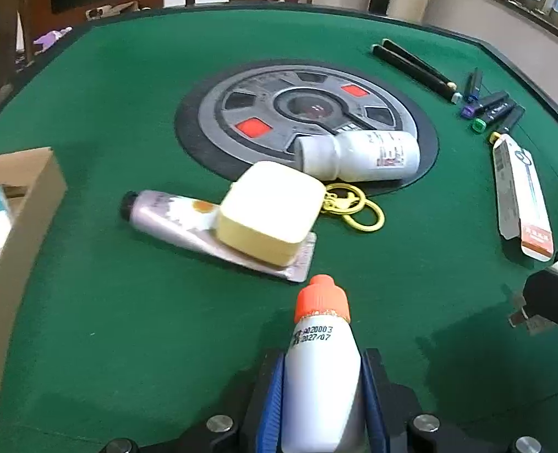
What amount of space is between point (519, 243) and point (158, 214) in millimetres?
243

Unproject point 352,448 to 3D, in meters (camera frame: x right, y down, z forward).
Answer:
(0.021, 0.066, 0.084)

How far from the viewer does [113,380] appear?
135 millimetres

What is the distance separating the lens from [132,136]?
0.849 ft

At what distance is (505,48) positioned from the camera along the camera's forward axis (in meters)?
1.167

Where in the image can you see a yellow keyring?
(355, 205)

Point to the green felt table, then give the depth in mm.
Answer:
[132, 330], 153 mm

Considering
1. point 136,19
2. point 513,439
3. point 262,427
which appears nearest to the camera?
point 262,427

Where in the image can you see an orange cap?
(322, 301)

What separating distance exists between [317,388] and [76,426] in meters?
0.120

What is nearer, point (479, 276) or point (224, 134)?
point (479, 276)

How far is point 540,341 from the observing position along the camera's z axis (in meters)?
0.152

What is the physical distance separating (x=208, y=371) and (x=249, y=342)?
24mm

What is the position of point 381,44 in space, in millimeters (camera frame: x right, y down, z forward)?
(145, -285, 448)

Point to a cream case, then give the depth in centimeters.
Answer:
[269, 214], 16.6 centimeters

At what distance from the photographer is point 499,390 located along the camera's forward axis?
0.134m

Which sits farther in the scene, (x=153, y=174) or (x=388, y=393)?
(x=153, y=174)

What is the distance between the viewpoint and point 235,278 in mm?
175

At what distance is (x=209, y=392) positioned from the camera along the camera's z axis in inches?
5.33

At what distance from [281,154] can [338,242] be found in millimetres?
85

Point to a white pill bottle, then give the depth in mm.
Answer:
(360,154), 202 mm

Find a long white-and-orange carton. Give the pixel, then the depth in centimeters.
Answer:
[523, 198], 20.6 centimeters

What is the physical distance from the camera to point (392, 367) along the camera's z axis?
14.5cm
